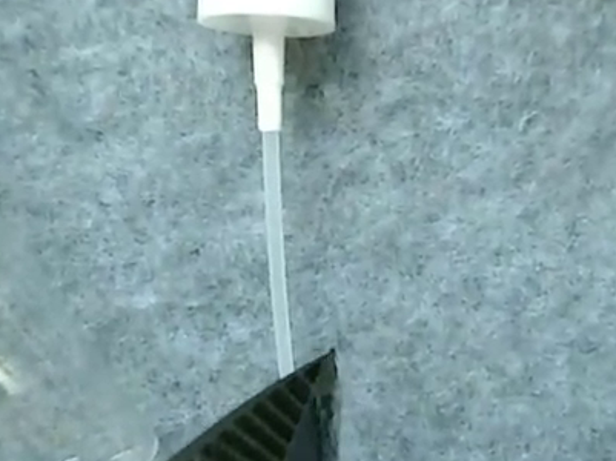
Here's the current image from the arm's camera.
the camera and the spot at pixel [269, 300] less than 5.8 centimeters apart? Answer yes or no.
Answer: no
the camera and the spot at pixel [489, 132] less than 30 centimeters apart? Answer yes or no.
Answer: yes
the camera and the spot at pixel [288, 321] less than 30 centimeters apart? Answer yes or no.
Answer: yes
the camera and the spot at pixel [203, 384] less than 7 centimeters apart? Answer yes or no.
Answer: no
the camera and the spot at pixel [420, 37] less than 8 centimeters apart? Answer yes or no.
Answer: no
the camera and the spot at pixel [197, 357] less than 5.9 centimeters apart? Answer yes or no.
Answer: no
